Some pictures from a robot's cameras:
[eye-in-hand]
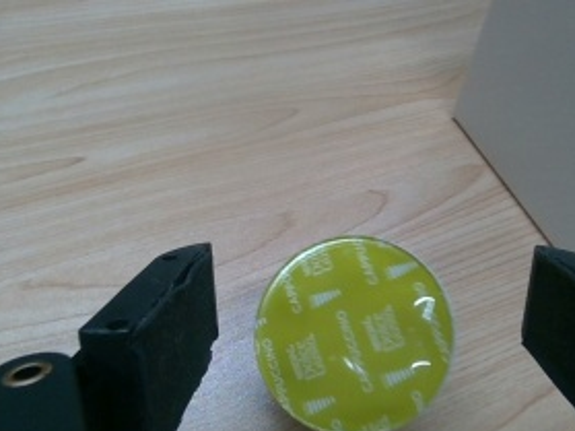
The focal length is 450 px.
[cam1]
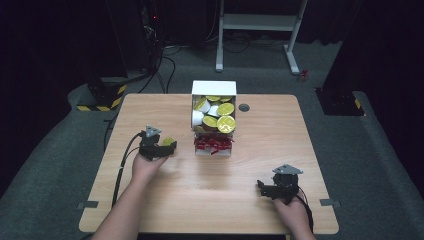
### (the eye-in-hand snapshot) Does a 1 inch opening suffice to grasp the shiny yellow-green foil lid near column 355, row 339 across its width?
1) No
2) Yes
1)

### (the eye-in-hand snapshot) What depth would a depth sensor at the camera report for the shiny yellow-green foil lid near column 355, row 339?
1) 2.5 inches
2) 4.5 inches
2)

